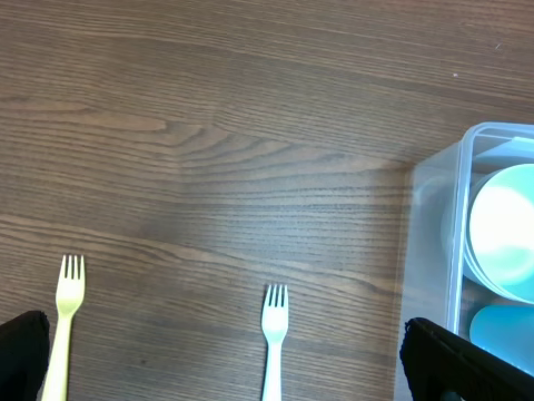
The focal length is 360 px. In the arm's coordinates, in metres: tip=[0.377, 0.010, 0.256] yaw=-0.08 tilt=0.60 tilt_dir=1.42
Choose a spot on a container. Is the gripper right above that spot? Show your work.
Container: at (500, 145)
Going straight down, the gripper lands at: (213, 273)
Offset right in the image ≈ 0.242 m
Offset up in the image ≈ 0.112 m
Image right, in the arm's axes = (cos(yaw), sin(yaw)) = (cos(-0.08), sin(-0.08)) = (0.997, -0.080)
Image up, in the arm's axes = (-sin(yaw), cos(yaw)) = (0.080, 0.997)
Move = offset right · image right + offset up · image up = 0.242 · (0.997, -0.080) + 0.112 · (0.080, 0.997) = (0.250, 0.092) m
New position = tip + move = (0.377, 0.010) + (0.250, 0.092) = (0.627, 0.102) m
Length of the move = √(0.250² + 0.092²) = 0.266 m
Lined up (within 0.02 m)? 0.266 ≥ 0.02, so no
